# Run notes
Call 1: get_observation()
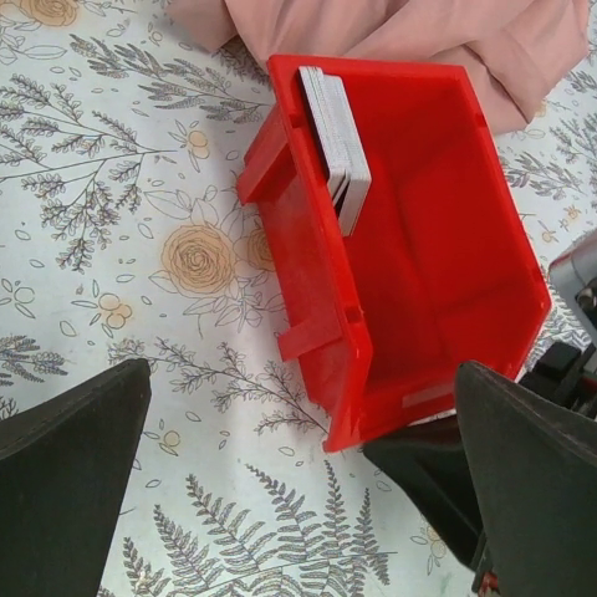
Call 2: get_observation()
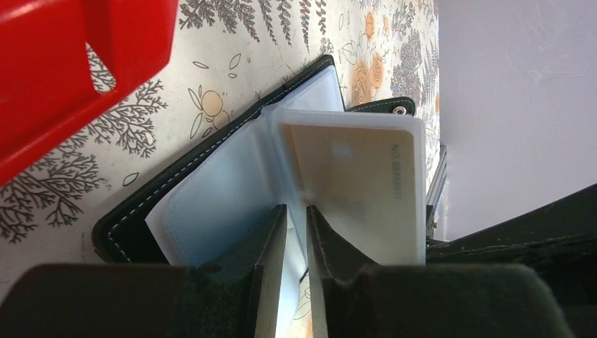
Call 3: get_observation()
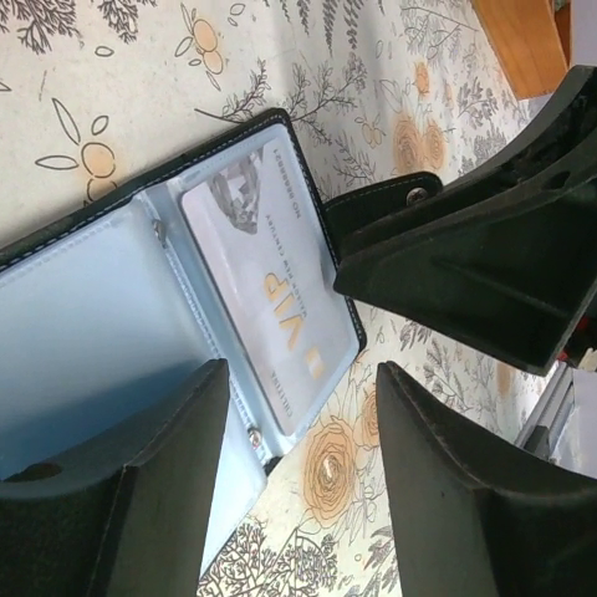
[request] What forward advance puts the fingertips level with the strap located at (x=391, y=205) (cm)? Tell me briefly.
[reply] Approx. 8.6 cm.
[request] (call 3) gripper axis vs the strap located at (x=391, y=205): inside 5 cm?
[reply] yes
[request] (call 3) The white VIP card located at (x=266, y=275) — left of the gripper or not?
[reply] yes
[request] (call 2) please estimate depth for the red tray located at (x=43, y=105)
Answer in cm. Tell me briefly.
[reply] Somewhere near 4.4 cm.
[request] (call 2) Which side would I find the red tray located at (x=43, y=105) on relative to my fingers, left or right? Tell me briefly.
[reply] Left, judging by the image.
